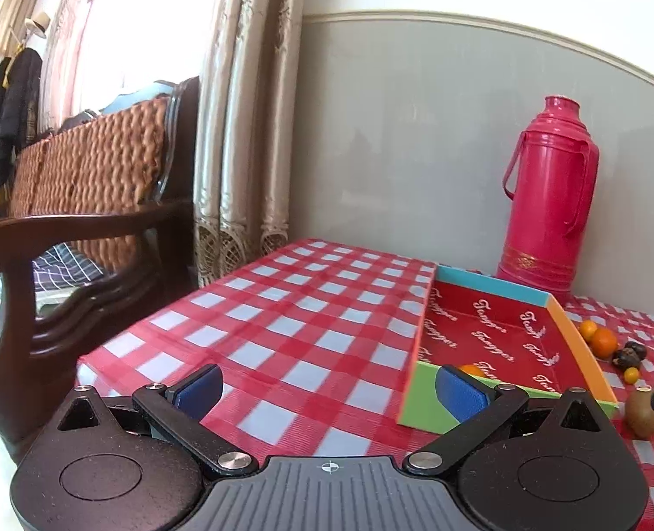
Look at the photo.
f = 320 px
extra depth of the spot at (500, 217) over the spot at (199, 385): 19in
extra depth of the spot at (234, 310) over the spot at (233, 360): 3in
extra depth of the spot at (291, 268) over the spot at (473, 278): 5in
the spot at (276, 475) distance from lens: 2in
